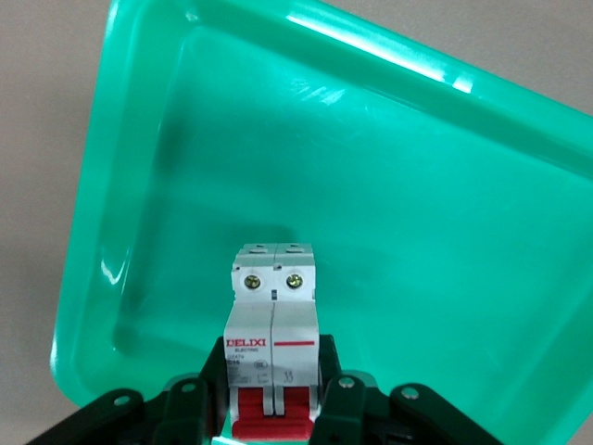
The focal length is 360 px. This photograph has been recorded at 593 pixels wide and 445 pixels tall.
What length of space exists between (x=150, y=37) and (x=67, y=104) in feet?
0.22

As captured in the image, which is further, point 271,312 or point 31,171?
point 31,171

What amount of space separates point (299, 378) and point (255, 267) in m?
0.05

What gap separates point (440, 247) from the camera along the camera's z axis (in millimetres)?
218

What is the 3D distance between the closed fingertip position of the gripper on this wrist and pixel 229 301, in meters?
0.07

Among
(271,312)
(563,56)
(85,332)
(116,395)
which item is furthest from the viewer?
(85,332)

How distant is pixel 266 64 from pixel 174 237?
0.11 meters

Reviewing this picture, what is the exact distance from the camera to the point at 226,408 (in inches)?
5.38

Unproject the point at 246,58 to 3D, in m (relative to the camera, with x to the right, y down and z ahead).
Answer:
(-0.027, -0.085, 0.183)

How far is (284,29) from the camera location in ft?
0.53

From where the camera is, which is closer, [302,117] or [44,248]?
[302,117]

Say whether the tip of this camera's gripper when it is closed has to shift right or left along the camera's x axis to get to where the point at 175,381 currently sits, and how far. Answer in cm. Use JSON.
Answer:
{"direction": "left", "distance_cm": 3.2}

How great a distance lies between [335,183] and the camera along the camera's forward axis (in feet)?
0.67

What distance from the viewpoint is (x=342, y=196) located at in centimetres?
20.7

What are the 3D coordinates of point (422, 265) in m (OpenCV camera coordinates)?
(0.076, 0.026, 0.222)

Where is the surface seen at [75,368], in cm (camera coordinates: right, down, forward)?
(-13.6, 8.8, 21.6)

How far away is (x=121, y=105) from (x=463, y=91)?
0.16 metres

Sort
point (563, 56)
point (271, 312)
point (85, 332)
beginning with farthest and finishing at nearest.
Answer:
point (85, 332) > point (563, 56) > point (271, 312)

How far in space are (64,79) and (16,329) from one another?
168mm

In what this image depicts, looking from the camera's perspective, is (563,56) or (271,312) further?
(563,56)

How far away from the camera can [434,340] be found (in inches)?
9.45

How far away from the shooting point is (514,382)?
0.25 metres

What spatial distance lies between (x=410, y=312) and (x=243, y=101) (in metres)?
0.17

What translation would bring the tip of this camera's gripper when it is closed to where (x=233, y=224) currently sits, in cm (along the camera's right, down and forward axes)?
(-2.8, -5.9, 4.9)

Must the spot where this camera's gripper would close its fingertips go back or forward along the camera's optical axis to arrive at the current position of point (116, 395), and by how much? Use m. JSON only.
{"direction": "back", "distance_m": 0.056}

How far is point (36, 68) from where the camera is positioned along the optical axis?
18.5 cm

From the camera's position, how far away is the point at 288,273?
0.16 metres
